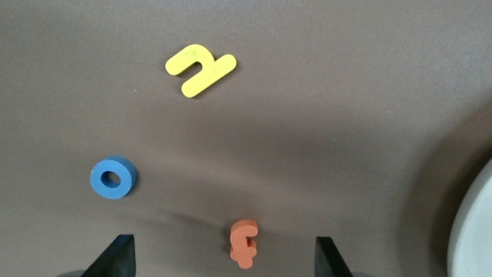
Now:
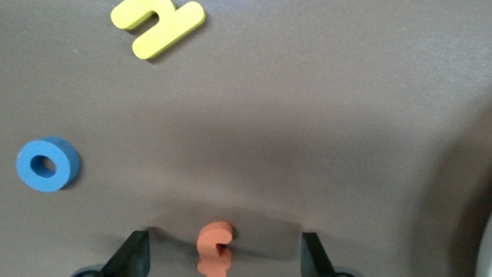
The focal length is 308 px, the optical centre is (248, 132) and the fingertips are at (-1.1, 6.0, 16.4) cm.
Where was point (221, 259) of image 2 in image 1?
[248, 248]
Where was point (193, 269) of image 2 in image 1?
[226, 257]
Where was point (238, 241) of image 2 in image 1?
[262, 233]
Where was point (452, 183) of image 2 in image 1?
[435, 175]
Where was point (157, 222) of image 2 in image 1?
[197, 219]
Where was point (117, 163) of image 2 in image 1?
[167, 175]
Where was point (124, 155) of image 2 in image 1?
[172, 168]
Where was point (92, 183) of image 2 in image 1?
[147, 191]
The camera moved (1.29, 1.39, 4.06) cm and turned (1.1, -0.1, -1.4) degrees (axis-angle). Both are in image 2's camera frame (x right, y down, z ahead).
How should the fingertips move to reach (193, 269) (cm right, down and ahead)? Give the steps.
In image 1: (226, 257)
Lens distortion: small
Corrected for the turn = (226, 257) rotated by (-1.1, 0.1, 1.4) degrees = (223, 263)
Disparity in x = 223 - 193 = 30 px
Pixels from centre = 223 - 248 = -25 px
Depth = (focal length × move right - pixels from centre × move ahead) / disparity = (308 × 1.29 - (-25) × 4.06) / 30 = (397.32 - (-101.5)) / 30 = 498.82 / 30 = 16.6 cm
Right of the camera = (x - centre x) × depth / focal length = (193 - 248) × 16.6 / 308 = -3.0 cm
Down from the camera = (y - centre y) × depth / focal length = (269 - 132) × 16.6 / 308 = 7.4 cm
From the fingertips = (right, down, depth) - fingertips = (-3.0, 7.4, 16.6) - (-1.1, 6.0, 16.4) = (-1.9, 1.4, 0.2) cm
Between the fingers? maybe
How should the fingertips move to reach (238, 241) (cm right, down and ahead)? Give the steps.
In image 1: (262, 233)
Lens distortion: small
Corrected for the turn = (262, 233) rotated by (-1.1, 0.1, 1.4) degrees = (260, 240)
Disparity in x = 260 - 238 = 22 px
Pixels from centre = 260 - 248 = 12 px
Depth = (focal length × move right - pixels from centre × move ahead) / disparity = (308 × 1.29 - 12 × 4.06) / 22 = (397.32 - 48.72) / 22 = 348.6 / 22 = 15.8 cm
Right of the camera = (x - centre x) × depth / focal length = (238 - 248) × 15.8 / 308 = -0.5 cm
Down from the camera = (y - centre y) × depth / focal length = (241 - 132) × 15.8 / 308 = 5.6 cm
From the fingertips = (right, down, depth) - fingertips = (-0.5, 5.6, 15.8) - (-1.1, 6.0, 16.4) = (0.6, -0.4, -0.6) cm
Between the fingers? yes
